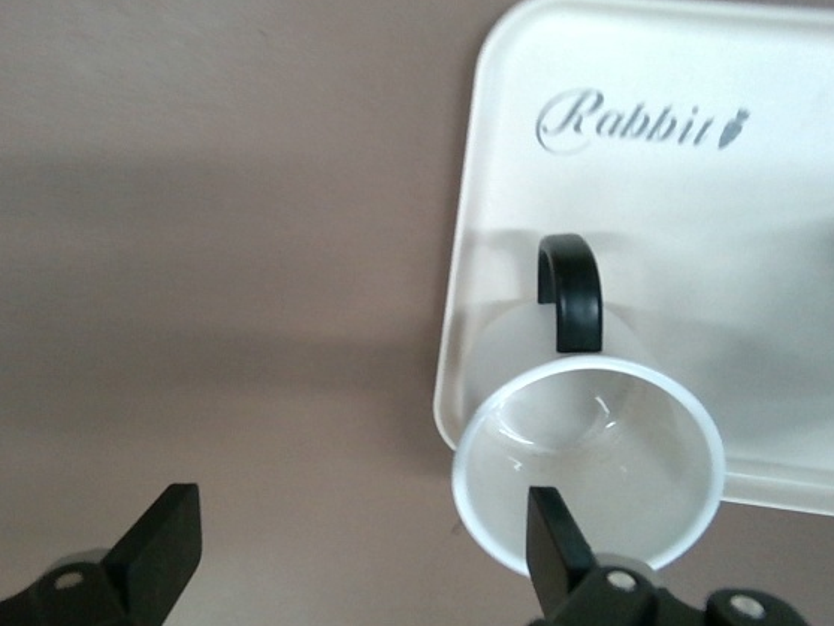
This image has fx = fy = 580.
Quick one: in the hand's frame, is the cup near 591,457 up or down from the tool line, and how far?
In gripper coordinates, the vertical correction needed to align with the cup near 591,457 is 1.1 inches down.
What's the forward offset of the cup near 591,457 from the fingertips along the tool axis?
The fingertips would draw level with the cup near 591,457 after a forward move of 4.9 inches.
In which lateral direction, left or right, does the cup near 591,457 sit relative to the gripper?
To line up with the cup near 591,457, the gripper must shift right.
